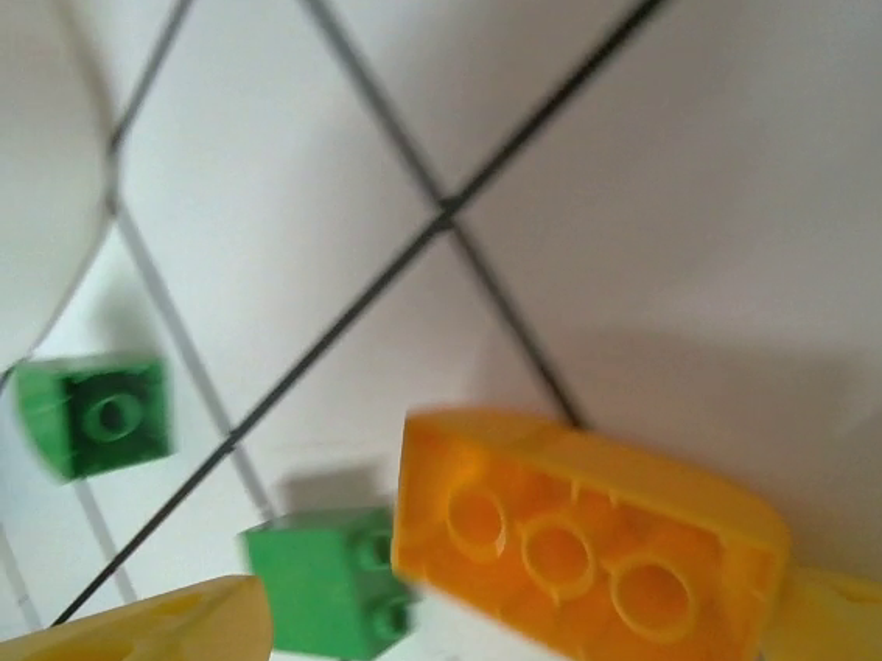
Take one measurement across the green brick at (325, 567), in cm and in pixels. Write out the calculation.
True span ~ 3.5 cm
Edge pixels: (312, 514), (350, 660)
Span in pixels = sqrt((350 - 312)**2 + (660 - 514)**2) = 151 px
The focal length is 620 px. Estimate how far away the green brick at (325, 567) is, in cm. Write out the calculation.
Distance = focal length * true span / span in pixels = 620 * 3.5 / 151 = 14.4 cm
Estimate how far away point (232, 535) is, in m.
0.19
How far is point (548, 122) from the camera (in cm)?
11.1
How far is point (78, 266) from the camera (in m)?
0.20
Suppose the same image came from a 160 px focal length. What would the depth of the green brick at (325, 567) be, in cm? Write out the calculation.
Distance = focal length * true span / span in pixels = 160 * 3.5 / 151 = 3.7 cm
